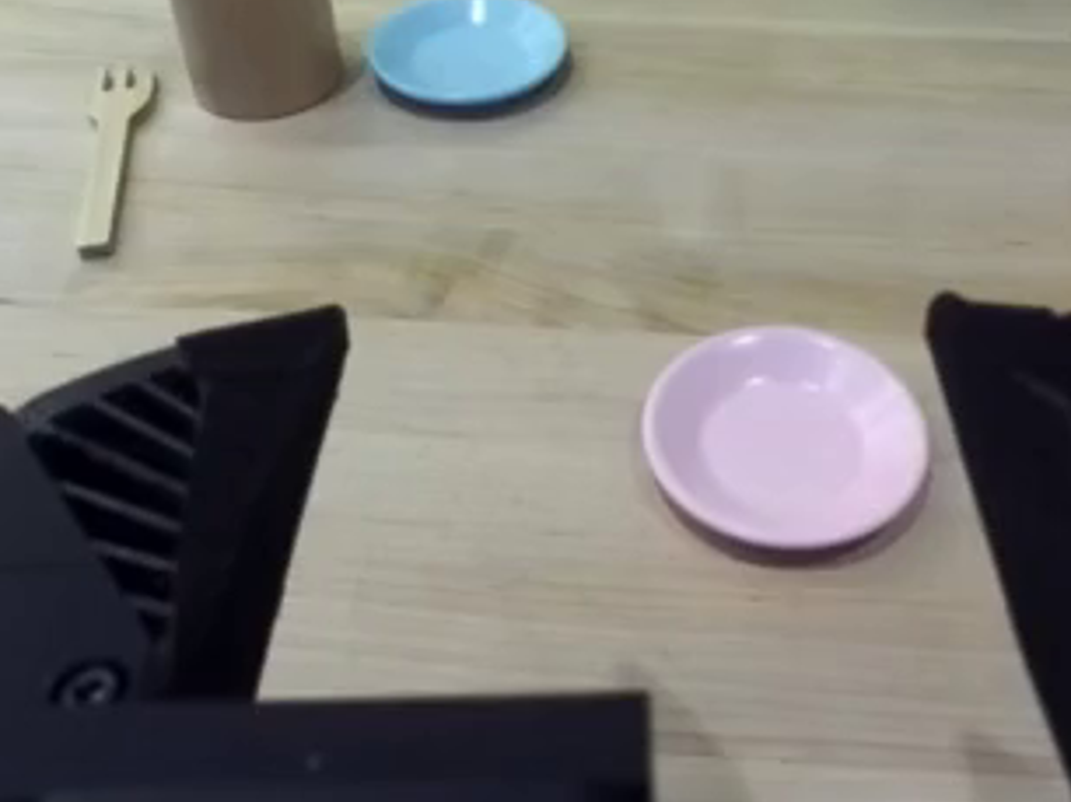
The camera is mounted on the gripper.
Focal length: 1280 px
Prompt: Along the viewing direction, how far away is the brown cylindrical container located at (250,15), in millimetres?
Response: 461 millimetres.

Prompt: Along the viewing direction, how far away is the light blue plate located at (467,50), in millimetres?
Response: 519 millimetres.

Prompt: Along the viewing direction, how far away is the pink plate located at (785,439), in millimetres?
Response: 363 millimetres.

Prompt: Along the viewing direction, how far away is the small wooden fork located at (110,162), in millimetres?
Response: 467 millimetres.

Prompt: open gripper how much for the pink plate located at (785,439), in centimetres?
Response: 8.0 centimetres.

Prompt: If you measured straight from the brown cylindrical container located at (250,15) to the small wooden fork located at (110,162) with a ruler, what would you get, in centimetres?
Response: 7.5 centimetres.

